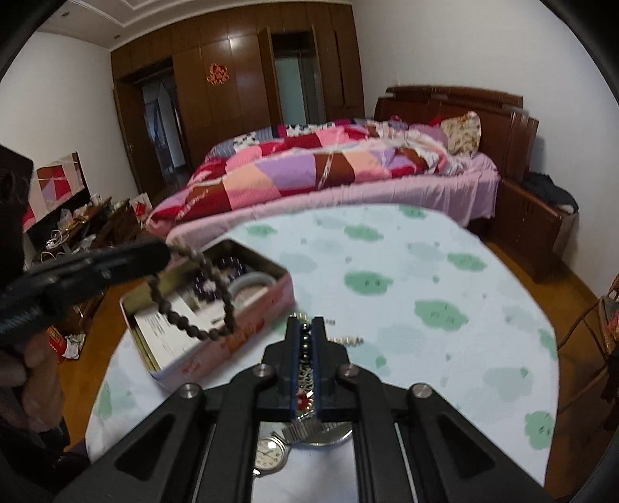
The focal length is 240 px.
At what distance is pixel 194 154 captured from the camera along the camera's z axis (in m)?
2.827

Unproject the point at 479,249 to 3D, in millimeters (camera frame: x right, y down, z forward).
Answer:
(297, -24, 316)

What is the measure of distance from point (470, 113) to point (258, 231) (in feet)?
5.759

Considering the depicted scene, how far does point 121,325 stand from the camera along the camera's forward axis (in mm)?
1098

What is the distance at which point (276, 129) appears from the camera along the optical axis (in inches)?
76.89

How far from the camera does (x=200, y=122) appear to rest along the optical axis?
2.583 m

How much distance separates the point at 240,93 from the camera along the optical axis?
2500 millimetres

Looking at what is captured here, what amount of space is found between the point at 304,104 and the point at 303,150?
3.136 m

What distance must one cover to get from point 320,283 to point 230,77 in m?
3.348

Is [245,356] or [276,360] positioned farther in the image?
[245,356]

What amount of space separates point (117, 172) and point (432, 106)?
354.2 cm

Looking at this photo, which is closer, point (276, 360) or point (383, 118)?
point (276, 360)

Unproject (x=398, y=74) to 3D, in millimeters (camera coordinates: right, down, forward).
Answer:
(1137, -2240, 1951)

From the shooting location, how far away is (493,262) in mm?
286

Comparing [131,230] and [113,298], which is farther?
[131,230]

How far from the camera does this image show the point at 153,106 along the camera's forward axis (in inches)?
114.57

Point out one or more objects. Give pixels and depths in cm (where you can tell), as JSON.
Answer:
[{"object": "open tin box", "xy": [240, 329]}, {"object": "silver bangle", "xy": [333, 435]}, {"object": "round table", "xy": [426, 271], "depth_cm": 30.5}, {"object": "wristwatch", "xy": [271, 451], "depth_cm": 15.3}, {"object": "beaded necklace", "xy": [306, 360]}]

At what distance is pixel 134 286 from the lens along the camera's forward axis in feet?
4.493
